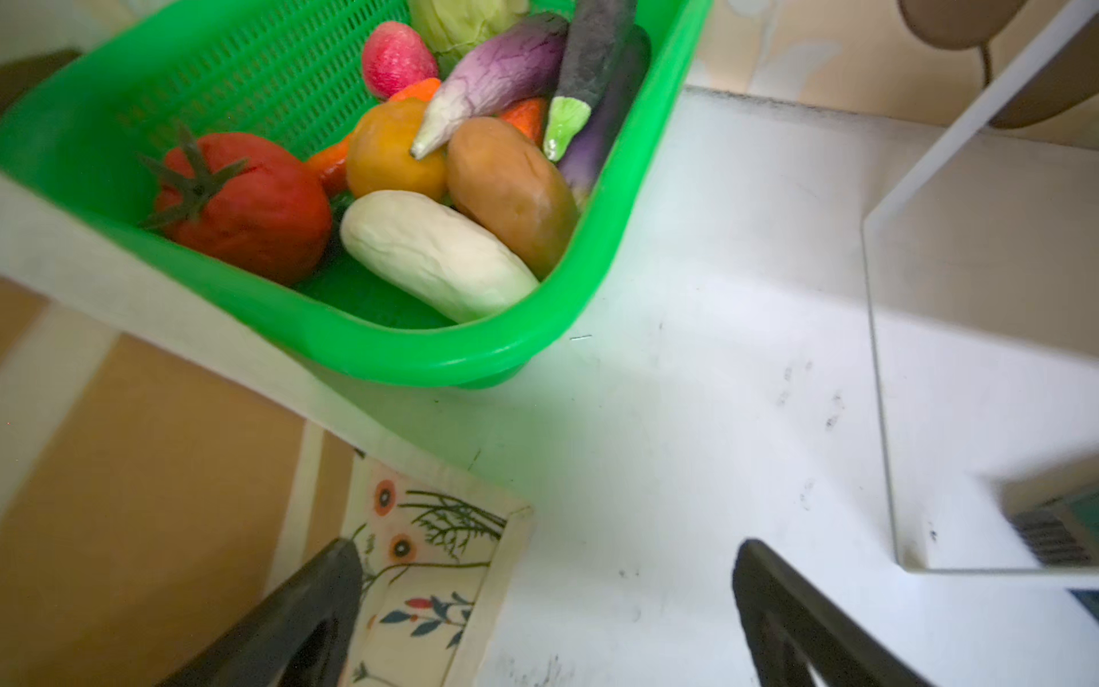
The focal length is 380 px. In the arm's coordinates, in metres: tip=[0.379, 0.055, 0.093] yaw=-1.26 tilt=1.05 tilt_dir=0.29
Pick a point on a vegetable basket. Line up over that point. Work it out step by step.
Vegetable basket: pixel (416, 356)
Going straight down, the gripper lands at: (540, 587)
Offset right in the picture ≈ -0.037 m
Offset up in the picture ≈ 0.049 m
Picture right, in the arm's axes = (cos(yaw), sin(yaw)) = (cos(-1.26), sin(-1.26)) = (0.306, -0.952)
Picture up, in the arm's axes = (-sin(yaw), cos(yaw)) = (0.952, 0.306)
Move = offset right × picture right + offset up × picture up = -0.037 × (0.306, -0.952) + 0.049 × (0.952, 0.306) = (0.035, 0.050) m
Target = tip + move = (0.379, 0.055) + (0.035, 0.050) = (0.414, 0.105) m
Length of the move = √(0.035² + 0.050²) = 0.061 m
Lined up before moving (within 0.02 m)? 0.061 ≥ 0.02, so no
